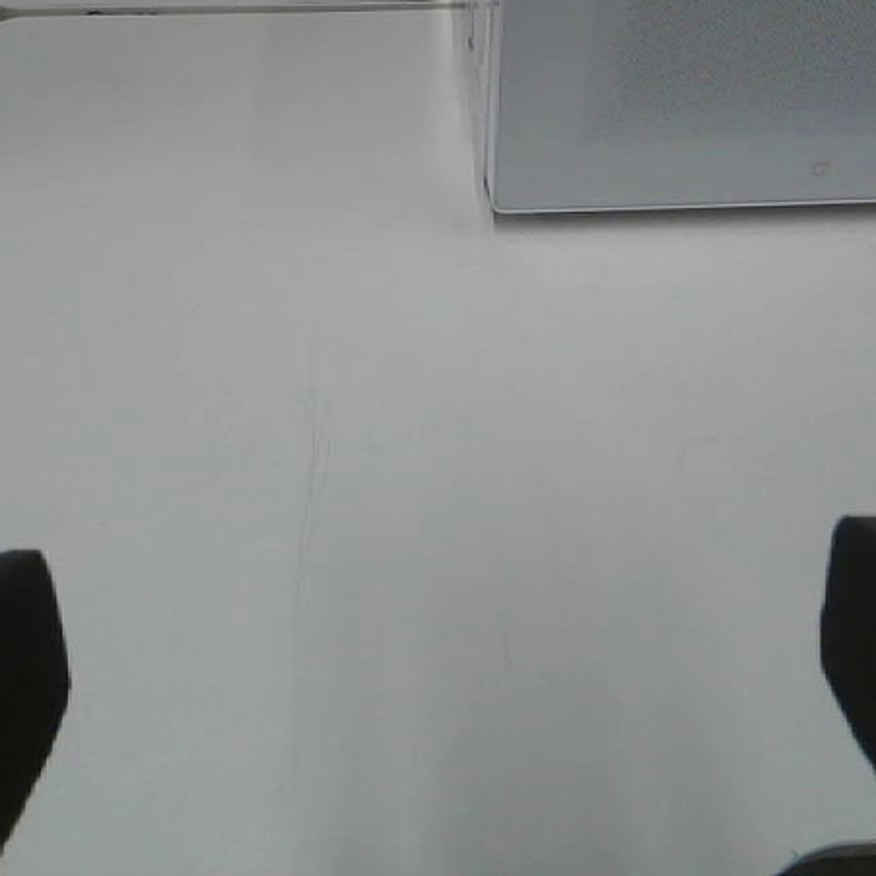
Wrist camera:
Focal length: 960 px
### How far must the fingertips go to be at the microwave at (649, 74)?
0.426 meters, roughly.

